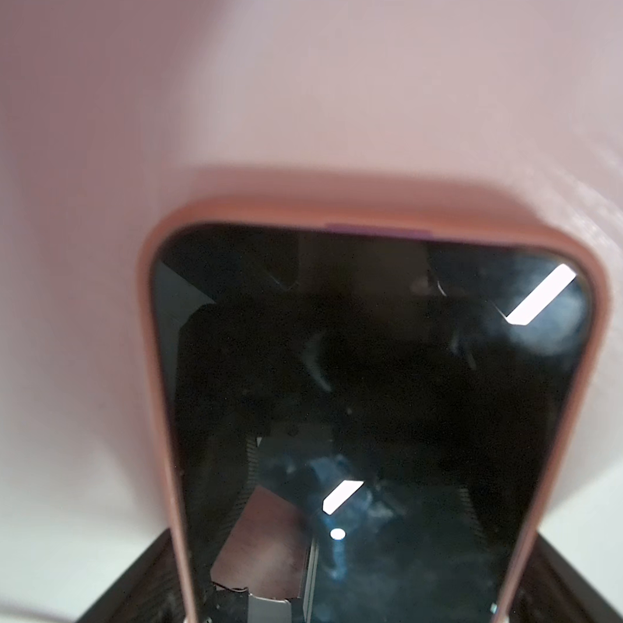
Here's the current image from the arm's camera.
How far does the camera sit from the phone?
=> approximately 0.080 metres
